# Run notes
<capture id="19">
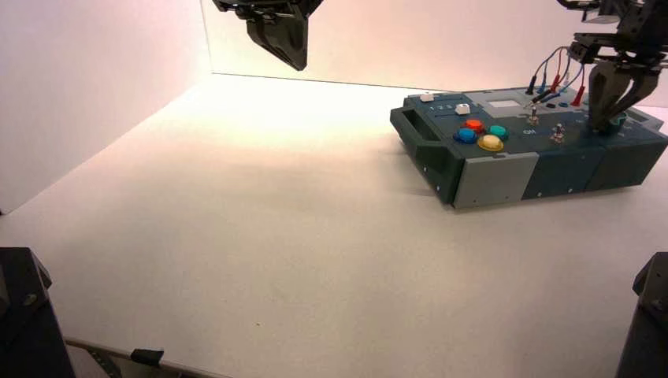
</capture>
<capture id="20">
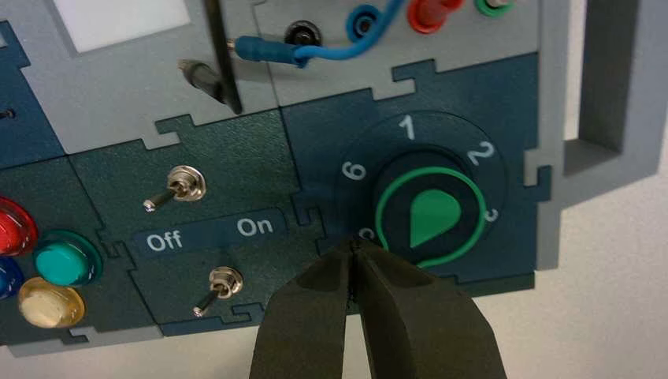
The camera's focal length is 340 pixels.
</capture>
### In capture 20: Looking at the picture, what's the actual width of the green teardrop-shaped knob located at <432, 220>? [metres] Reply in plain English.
Approximately 0.019 metres.

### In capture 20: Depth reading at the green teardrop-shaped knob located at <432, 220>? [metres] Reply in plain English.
0.126 metres from the camera.

